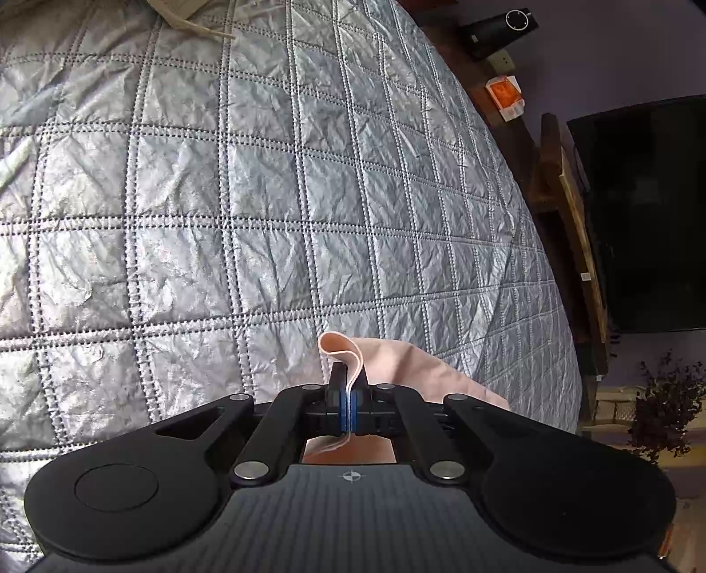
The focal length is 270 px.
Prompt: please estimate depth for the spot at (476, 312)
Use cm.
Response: About 28.0cm

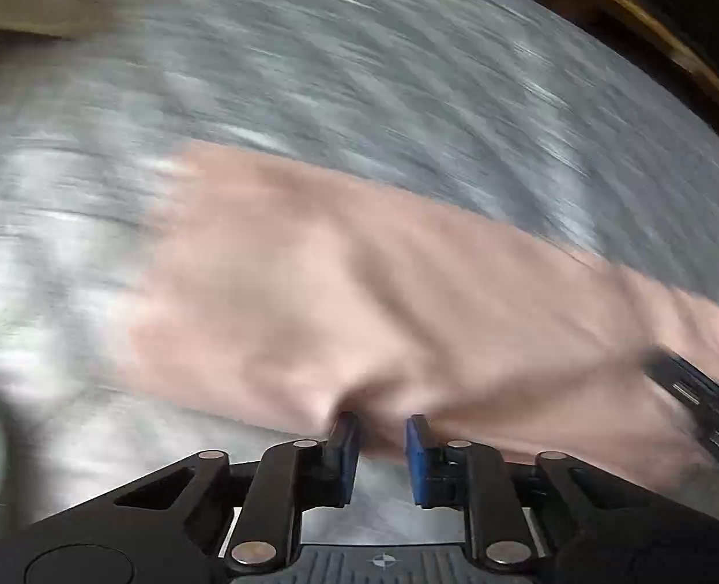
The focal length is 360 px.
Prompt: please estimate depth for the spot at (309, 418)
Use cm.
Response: About 13.3cm

